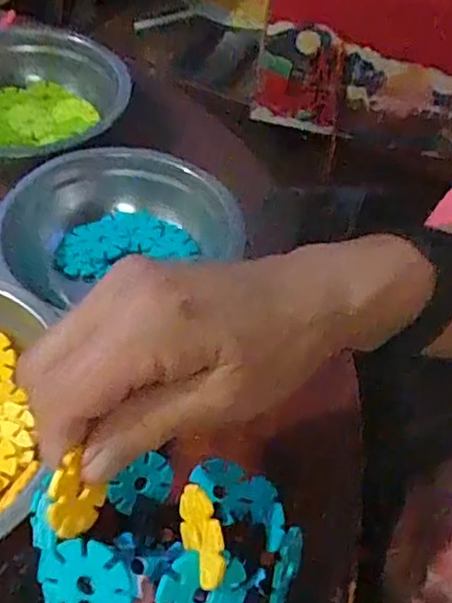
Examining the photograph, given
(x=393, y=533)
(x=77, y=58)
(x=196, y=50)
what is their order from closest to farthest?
(x=393, y=533) → (x=77, y=58) → (x=196, y=50)

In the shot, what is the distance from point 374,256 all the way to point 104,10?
104.6 centimetres

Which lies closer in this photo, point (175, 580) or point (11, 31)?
point (175, 580)

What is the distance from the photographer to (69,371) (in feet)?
0.624

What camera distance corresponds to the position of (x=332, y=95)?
766mm

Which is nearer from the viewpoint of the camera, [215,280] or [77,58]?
[215,280]

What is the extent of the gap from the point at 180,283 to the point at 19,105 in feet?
1.128

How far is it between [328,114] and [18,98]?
0.418m

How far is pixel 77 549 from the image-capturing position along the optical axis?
198 millimetres

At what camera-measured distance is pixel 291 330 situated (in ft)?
0.679

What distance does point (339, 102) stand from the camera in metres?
0.773

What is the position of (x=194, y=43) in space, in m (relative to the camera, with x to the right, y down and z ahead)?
(-0.047, -0.383, 0.977)

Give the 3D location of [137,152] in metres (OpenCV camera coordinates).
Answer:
(-0.057, -0.094, 0.412)

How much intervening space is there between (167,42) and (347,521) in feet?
2.620

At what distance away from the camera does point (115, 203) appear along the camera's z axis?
411 mm

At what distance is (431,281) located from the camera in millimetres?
245

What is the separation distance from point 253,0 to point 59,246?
0.795 meters

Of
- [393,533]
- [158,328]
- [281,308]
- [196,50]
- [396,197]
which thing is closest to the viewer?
[158,328]

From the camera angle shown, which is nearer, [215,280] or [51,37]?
[215,280]

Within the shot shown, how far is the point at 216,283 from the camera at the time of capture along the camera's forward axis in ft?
0.675

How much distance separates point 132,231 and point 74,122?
0.119 meters

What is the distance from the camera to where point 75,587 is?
0.198 metres

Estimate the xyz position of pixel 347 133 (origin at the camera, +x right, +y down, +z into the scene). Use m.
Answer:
(0.151, -0.208, 0.802)
